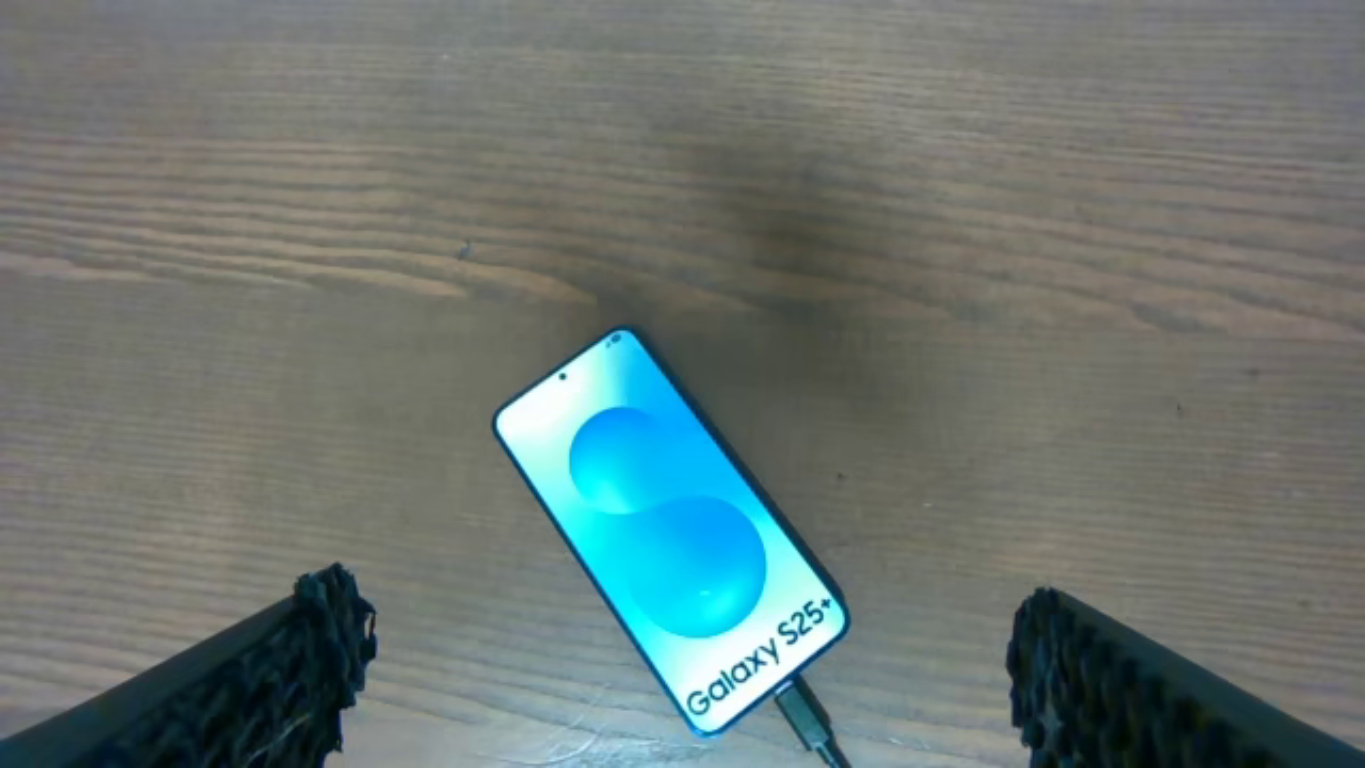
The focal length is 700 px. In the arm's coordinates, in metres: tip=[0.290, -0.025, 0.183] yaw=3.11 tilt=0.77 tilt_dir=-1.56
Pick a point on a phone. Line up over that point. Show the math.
Phone: at (709, 577)
Spot straight below the gripper: (699, 617)
Gap right in the image ≈ 0.004 m
Gap up in the image ≈ 0.015 m
Image right, in the arm's axes = (cos(yaw), sin(yaw)) = (cos(3.11), sin(3.11)) = (-1.000, 0.032)
Image up, in the arm's axes = (-sin(yaw), cos(yaw)) = (-0.032, -1.000)
Move = gap right × image right + gap up × image up = 0.004 × (-1.000, 0.032) + 0.015 × (-0.032, -1.000) = (-0.004, -0.015) m
Target = tip + move = (0.290, -0.025) + (-0.004, -0.015) = (0.286, -0.040) m
Distance to move = √((-0.004)² + (-0.015)²) = 0.016 m
Lined up before moving (within 0.02 m)? 0.016 < 0.02, so yes
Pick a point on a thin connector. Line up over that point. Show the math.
Thin connector: at (798, 702)
Spot straight below the gripper: (699, 617)
Gap right in the image ≈ 0.037 m
Gap up in the image ≈ -0.030 m
Image right, in the arm's axes = (cos(yaw), sin(yaw)) = (cos(3.11), sin(3.11)) = (-1.000, 0.032)
Image up, in the arm's axes = (-sin(yaw), cos(yaw)) = (-0.032, -1.000)
Move = gap right × image right + gap up × image up = 0.037 × (-1.000, 0.032) + (-0.030) × (-0.032, -1.000) = (-0.036, 0.031) m
Target = tip + move = (0.290, -0.025) + (-0.036, 0.031) = (0.254, 0.006) m
Distance to move = √((-0.036)² + 0.031²) = 0.048 m
Lined up before moving (within 0.02 m)? 0.048 ≥ 0.02, so no
